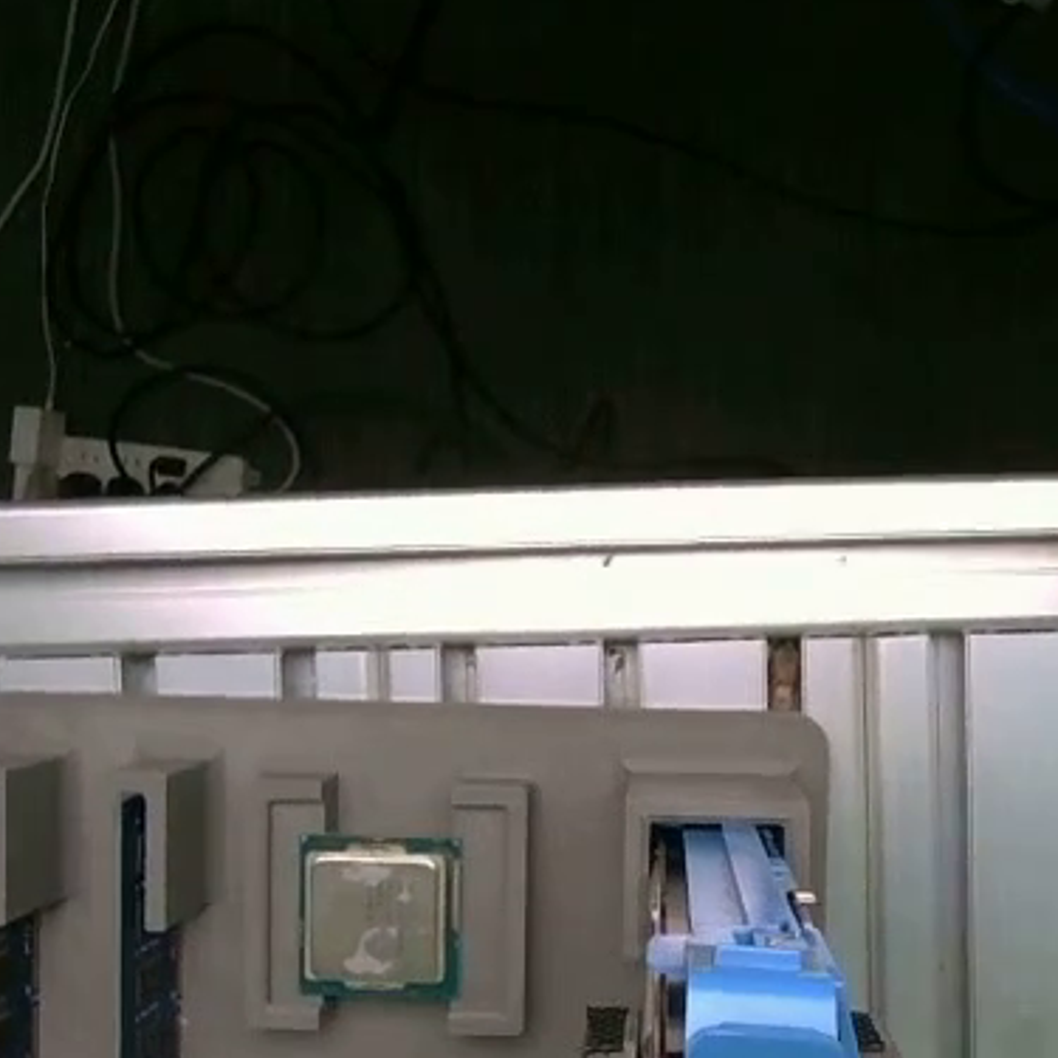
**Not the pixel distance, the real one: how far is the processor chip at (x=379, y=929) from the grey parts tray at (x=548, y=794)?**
approximately 1.9 inches

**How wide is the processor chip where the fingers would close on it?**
approximately 1.4 inches

